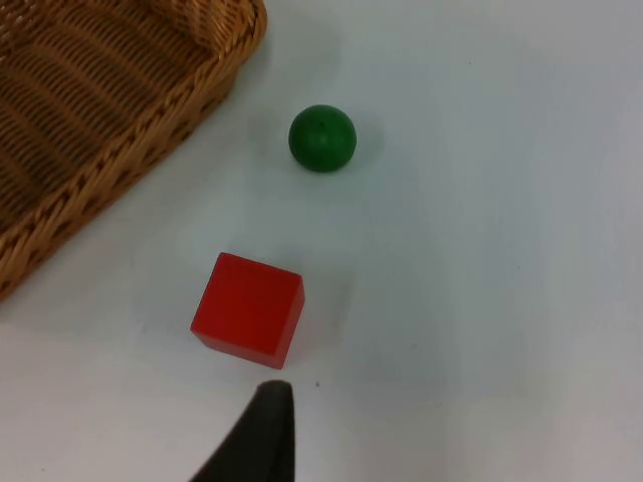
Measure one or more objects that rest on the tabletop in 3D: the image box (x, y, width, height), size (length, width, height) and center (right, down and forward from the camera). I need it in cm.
- green ball: [288, 105, 69, 68], [4.0, 3.9, 4.0], [0.1, -6.2, 40.9] cm

